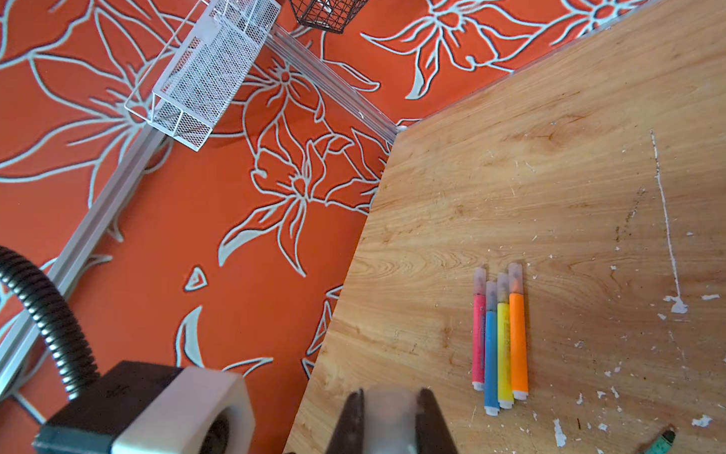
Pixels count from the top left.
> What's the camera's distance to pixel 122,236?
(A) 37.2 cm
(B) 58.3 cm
(B)
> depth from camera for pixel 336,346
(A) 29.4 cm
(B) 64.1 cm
(B)
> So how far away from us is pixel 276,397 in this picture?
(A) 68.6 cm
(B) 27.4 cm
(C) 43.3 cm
(A)
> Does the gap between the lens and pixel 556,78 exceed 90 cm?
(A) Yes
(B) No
(B)
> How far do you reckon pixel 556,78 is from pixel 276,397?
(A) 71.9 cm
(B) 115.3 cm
(A)
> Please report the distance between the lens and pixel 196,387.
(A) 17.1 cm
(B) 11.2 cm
(B)
